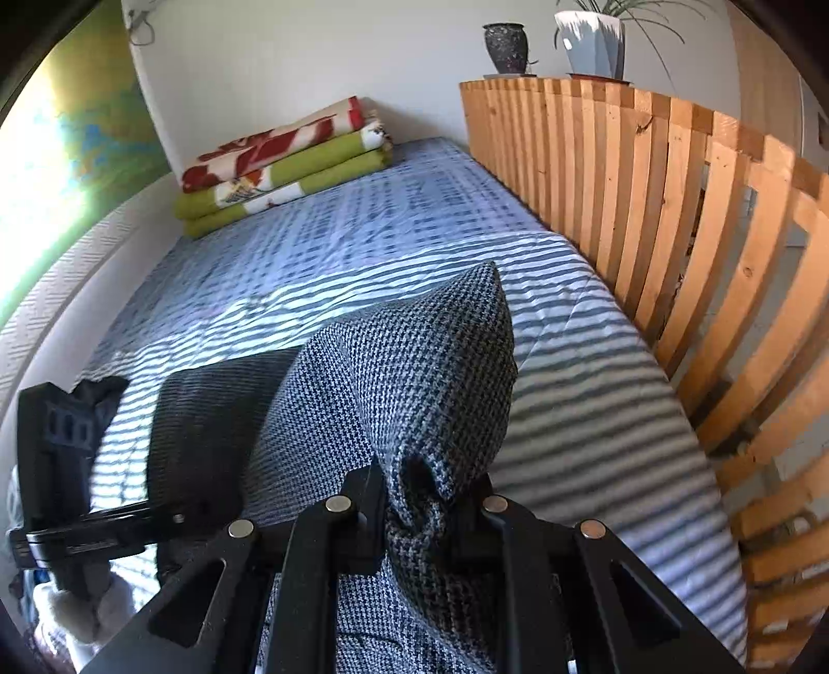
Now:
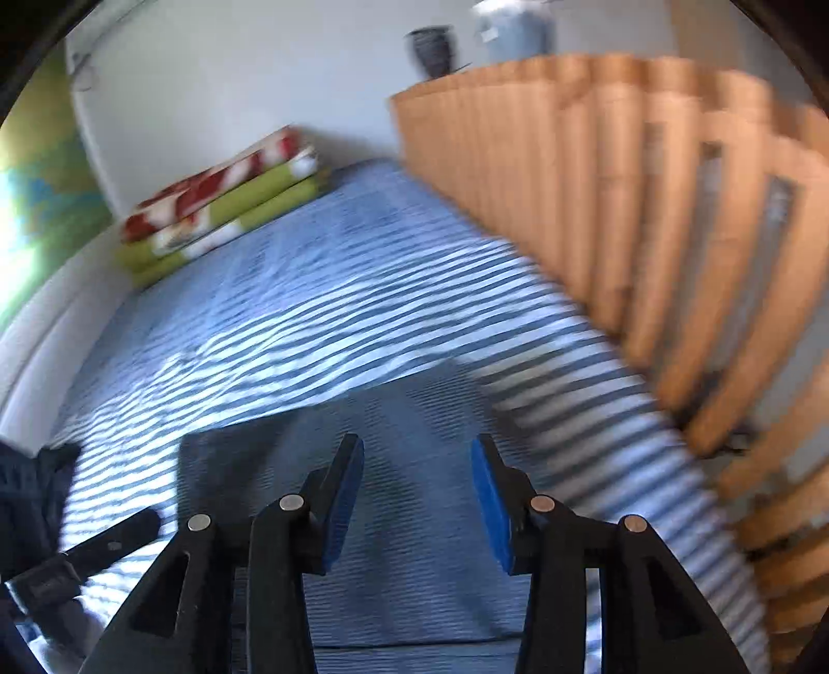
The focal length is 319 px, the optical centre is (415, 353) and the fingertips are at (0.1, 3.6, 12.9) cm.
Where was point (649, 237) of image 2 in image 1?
[689, 255]
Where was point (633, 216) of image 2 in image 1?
[679, 236]
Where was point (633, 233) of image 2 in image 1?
[677, 249]
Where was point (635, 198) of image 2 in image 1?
[683, 220]
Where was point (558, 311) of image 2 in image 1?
[605, 305]
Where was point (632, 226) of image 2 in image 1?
[677, 244]
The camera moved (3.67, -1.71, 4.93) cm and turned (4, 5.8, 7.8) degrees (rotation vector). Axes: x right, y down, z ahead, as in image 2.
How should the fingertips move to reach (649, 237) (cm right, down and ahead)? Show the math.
Match in image 1: (689, 255)
Lens distortion: too large to triangulate
Depth ≈ 20.5 cm
Right of the camera ≈ 20.0 cm
Down from the camera ≈ -9.9 cm
Offset = (right, down, depth) - fingertips = (20.0, -9.9, 20.5) - (0.1, 3.6, 12.9) = (19.9, -13.5, 7.6) cm
Between the fingers? no
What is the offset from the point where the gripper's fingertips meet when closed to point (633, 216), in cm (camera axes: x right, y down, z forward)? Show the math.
Match in image 1: (679, 236)
Lens distortion: too large to triangulate
Depth ≈ 21.6 cm
Right of the camera ≈ 19.4 cm
Down from the camera ≈ -12.1 cm
Offset = (right, down, depth) - fingertips = (19.4, -12.1, 21.6) - (0.1, 3.6, 12.9) = (19.3, -15.7, 8.7) cm
Between the fingers? no
